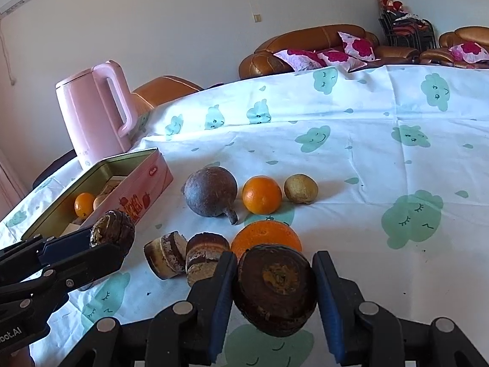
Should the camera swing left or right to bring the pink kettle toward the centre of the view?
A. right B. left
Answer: B. left
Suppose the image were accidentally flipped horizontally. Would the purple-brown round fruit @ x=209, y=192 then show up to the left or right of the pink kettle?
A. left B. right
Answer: A. left
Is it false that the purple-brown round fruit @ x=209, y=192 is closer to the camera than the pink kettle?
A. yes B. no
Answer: B. no
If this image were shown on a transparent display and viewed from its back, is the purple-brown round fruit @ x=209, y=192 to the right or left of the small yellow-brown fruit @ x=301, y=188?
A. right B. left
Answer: A. right
